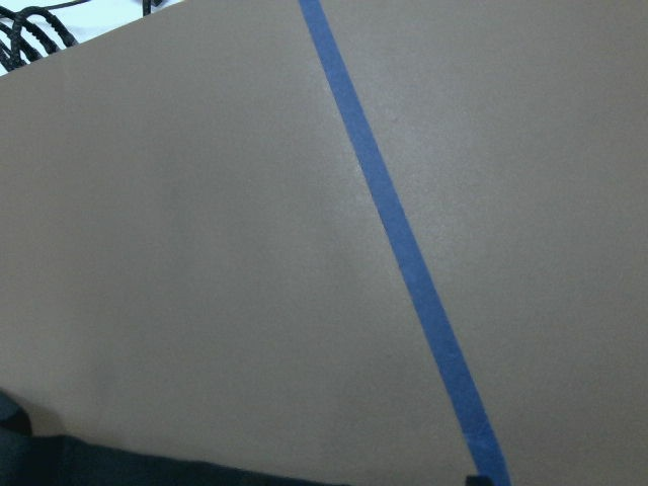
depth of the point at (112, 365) 19.5 centimetres
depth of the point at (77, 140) 24.1 centimetres
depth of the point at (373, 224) 19.5 centimetres
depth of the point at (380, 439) 16.6 centimetres
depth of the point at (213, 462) 17.4 centimetres
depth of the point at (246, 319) 19.1 centimetres
